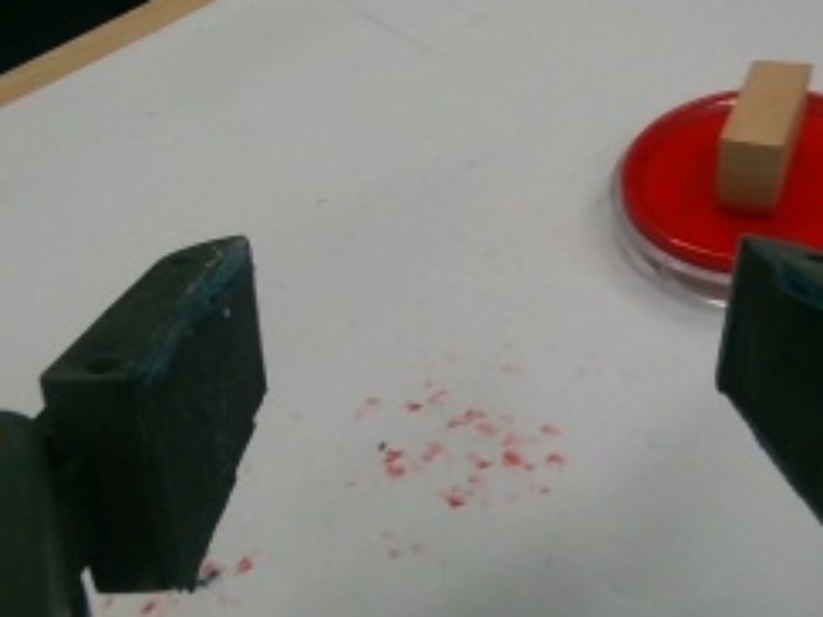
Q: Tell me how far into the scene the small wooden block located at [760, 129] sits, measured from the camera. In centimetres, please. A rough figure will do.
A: 18 centimetres
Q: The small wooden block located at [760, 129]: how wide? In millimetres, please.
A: 17 millimetres
